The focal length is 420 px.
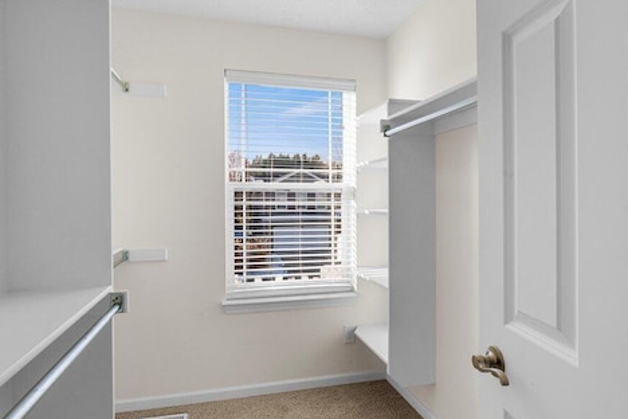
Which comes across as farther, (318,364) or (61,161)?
(318,364)

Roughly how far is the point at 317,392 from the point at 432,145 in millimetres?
1791

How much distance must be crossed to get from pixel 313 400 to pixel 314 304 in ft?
1.98

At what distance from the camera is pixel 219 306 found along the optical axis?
2.80 metres

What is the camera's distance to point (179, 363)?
274cm

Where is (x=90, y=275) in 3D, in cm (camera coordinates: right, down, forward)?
(-70, 21, 134)

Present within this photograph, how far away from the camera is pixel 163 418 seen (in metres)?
2.57

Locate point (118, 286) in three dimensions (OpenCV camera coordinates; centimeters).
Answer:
(-120, 47, 265)

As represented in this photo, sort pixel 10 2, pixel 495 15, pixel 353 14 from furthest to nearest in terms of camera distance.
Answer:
pixel 353 14, pixel 10 2, pixel 495 15

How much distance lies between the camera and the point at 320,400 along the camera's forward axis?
276cm

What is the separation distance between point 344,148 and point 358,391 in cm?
168

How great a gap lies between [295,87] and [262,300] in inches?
57.8

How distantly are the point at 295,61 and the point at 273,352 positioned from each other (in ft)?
6.51

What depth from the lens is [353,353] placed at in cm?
302

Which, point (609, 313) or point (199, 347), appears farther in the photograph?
point (199, 347)

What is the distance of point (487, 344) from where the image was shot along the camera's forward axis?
997 mm

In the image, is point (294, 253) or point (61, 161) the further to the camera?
point (294, 253)

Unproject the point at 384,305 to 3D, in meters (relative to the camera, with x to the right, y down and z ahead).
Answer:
(0.51, 0.69, 3.07)

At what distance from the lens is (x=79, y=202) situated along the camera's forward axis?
1.32m

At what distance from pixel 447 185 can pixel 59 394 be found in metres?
1.84

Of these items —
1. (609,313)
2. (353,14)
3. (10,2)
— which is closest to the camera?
(609,313)

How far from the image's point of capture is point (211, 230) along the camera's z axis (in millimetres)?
2767

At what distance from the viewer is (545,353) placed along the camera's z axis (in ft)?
2.60
